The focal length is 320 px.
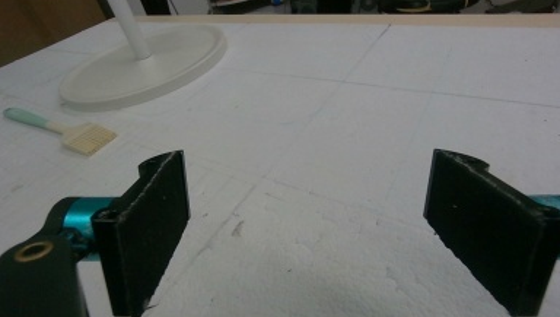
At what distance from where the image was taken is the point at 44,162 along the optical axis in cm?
26.8

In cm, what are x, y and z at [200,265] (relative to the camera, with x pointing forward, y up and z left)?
(16.3, -5.5, 4.1)

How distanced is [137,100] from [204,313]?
0.796 ft

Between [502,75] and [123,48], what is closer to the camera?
[502,75]

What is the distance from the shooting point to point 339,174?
0.636 ft

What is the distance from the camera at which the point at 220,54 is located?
1.210 feet

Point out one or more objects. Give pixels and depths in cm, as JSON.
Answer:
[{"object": "brush", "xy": [63, 132], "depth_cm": 29.4}]

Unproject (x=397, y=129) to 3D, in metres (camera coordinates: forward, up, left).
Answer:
(0.215, 0.020, -0.079)

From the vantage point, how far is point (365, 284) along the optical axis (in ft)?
0.462

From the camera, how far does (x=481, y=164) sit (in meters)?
0.085

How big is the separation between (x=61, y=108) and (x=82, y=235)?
0.352 metres

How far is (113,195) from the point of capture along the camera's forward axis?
0.716ft

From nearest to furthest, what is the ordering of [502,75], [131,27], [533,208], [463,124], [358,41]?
[533,208] → [463,124] → [502,75] → [358,41] → [131,27]

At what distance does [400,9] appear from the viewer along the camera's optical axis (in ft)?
3.391

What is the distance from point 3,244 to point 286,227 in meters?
0.186

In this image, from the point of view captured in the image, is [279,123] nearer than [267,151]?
No

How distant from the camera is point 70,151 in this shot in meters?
0.276

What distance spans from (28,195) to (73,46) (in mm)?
422
